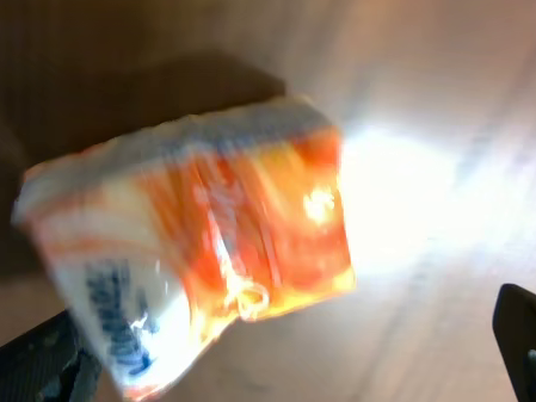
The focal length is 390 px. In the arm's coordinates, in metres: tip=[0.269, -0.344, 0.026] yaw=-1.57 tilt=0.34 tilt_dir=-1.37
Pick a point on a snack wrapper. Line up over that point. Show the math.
Snack wrapper: at (180, 221)
Going straight down, the gripper lands at: (253, 253)
Offset right in the picture ~ -0.023 m
Offset up in the picture ~ 0.033 m
Picture right, in the arm's axes = (cos(yaw), sin(yaw)) = (cos(-1.57), sin(-1.57)) = (0.001, -1.000)
Picture up, in the arm's axes = (-sin(yaw), cos(yaw)) = (1.000, 0.001)
Move = offset right * picture right + offset up * picture up = -0.023 * (0.001, -1.000) + 0.033 * (1.000, 0.001) = (0.033, 0.023) m
New position = tip + move = (0.269, -0.344) + (0.033, 0.023) = (0.302, -0.321) m
Length of the move = sqrt(0.033**2 + 0.023**2) = 0.040 m
Lined up before moving (within 0.02 m)? 0.040 >= 0.02, so no
